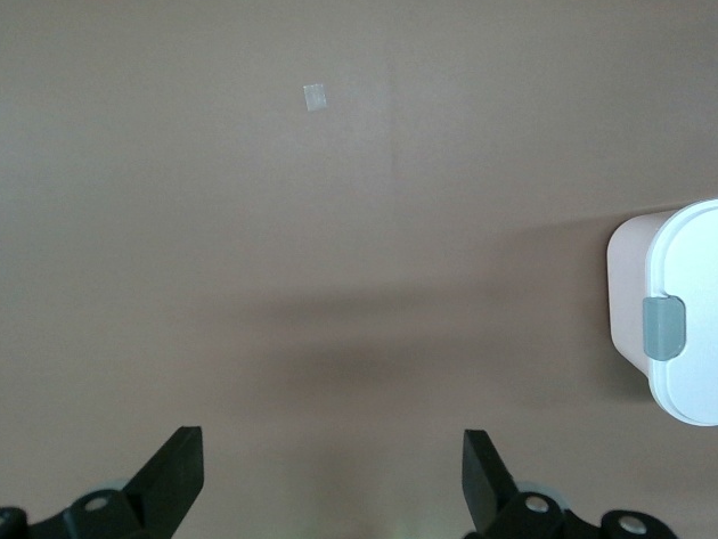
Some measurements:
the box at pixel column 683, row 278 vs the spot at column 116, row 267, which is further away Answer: the spot at column 116, row 267
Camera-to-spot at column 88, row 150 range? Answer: 0.531 m
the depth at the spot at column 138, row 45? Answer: 0.508 m
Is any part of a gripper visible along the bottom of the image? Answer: Yes, it is.
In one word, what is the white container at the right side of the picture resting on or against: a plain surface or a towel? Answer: Surface
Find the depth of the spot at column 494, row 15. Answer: 0.493 m
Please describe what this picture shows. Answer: The picture shows a plain greyish-brown surface with a small pale square near the top, a white container with a grey-blue latch partly in view at the right, and two black gripper fingers at the bottom.
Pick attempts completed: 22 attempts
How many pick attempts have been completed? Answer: A total of 22 attempts have been completed.
